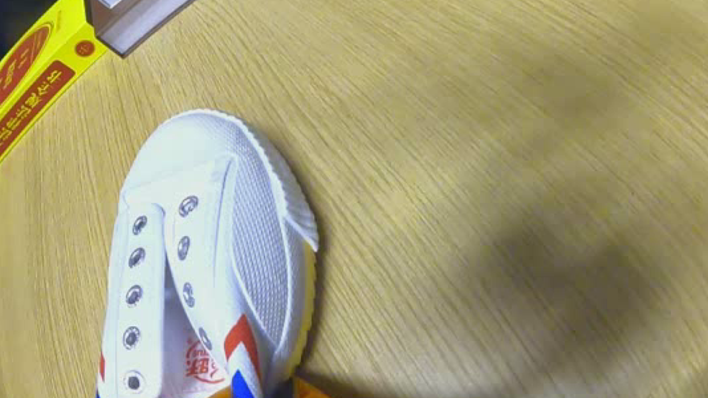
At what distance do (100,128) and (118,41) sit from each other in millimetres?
94

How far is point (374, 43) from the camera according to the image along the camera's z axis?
21.5cm

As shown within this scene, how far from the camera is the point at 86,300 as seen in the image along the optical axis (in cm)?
21.0

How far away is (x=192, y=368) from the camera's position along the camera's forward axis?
0.139 meters

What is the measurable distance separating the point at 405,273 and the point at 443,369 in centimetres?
4.3

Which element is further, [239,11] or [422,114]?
[239,11]

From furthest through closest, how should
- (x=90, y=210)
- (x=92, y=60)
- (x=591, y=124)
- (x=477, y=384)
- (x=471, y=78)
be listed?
(x=92, y=60) → (x=90, y=210) → (x=471, y=78) → (x=591, y=124) → (x=477, y=384)

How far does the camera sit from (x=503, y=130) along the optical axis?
0.169m

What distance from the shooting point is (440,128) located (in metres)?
0.180

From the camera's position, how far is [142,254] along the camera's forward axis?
160 mm

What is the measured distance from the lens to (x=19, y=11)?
46.5cm

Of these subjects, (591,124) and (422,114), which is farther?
(422,114)

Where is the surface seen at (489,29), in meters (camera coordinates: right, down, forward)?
(0.070, -0.093, 0.191)

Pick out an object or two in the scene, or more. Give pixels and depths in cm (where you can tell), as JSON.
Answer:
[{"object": "yellow box", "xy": [21, 92], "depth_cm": 31.3}, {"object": "white sneaker", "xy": [206, 246]}, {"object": "wooden table", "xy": [525, 151], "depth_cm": 16.2}]

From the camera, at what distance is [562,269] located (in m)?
0.139

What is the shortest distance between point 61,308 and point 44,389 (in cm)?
6.3

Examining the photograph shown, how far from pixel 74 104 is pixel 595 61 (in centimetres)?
38.7

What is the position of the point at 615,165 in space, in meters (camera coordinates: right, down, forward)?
(0.102, -0.015, 0.145)
